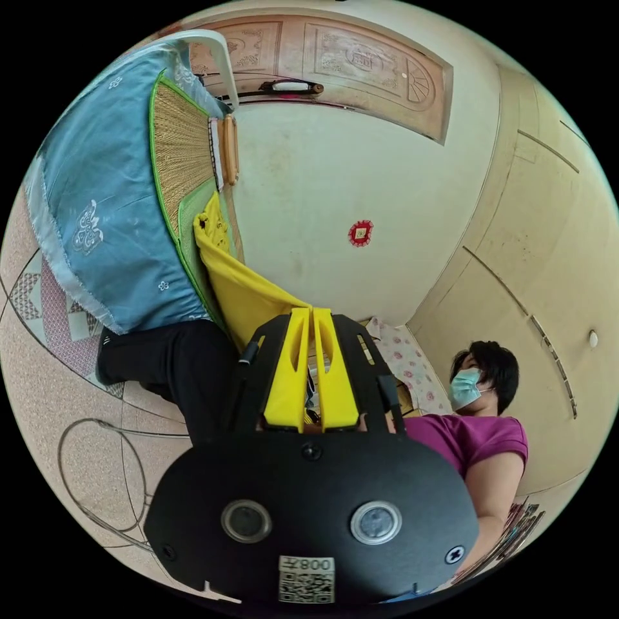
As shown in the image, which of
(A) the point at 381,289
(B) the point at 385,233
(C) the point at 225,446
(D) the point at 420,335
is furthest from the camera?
(D) the point at 420,335

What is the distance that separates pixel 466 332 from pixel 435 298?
0.940 m

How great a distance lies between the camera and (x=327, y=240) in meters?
1.949

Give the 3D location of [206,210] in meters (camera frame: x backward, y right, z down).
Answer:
(-0.594, -0.432, -0.428)

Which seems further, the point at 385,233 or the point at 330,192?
the point at 385,233

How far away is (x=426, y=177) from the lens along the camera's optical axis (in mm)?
1504

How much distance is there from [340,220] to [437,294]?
8.698 ft

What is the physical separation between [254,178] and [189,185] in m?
1.067

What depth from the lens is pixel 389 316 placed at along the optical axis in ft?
11.759

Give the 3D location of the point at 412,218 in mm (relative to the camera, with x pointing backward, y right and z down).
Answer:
(-1939, 1290, -1244)

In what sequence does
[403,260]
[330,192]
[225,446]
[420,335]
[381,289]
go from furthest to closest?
[420,335] > [381,289] > [403,260] > [330,192] > [225,446]

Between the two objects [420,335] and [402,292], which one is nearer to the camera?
[402,292]

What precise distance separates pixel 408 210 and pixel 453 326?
2329mm

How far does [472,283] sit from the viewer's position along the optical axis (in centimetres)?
233.8

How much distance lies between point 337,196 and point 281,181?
0.578m

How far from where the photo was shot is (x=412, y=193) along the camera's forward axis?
1.653 m

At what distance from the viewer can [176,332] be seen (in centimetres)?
46.6

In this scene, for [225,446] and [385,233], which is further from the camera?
[385,233]

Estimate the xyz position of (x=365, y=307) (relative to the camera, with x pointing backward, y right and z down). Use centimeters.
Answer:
(-313.6, 95.2, -13.6)

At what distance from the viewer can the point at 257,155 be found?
1102 millimetres

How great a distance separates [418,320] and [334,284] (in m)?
2.436

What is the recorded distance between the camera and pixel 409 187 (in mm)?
1590

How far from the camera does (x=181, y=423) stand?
1.089m
